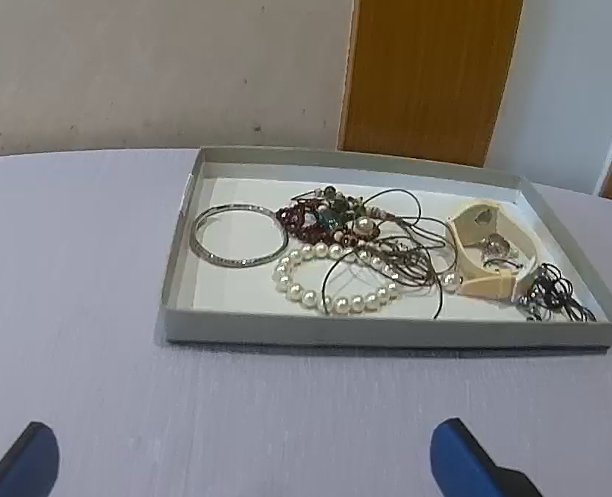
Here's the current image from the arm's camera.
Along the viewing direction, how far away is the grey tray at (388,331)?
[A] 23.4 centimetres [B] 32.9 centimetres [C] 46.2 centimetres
A
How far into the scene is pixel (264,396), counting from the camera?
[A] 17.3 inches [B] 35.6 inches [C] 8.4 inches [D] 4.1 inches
C
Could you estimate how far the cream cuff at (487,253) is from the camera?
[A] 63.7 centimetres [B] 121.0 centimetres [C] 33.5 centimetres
C
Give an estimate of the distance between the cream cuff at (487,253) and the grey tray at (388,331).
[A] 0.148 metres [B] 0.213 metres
A
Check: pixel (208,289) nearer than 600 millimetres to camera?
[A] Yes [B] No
A
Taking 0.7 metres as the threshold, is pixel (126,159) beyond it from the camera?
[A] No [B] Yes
A
